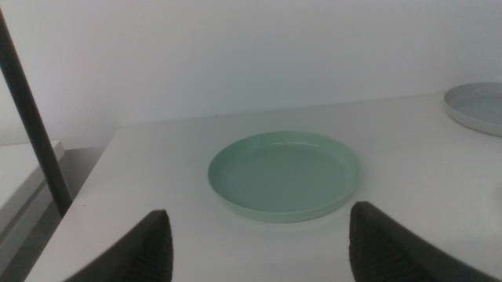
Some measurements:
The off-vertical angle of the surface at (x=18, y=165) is 90°.
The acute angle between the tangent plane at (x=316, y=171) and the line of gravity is 90°.
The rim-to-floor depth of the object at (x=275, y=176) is 1.6 cm.
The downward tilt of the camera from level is 26°.
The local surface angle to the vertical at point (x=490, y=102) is 89°.
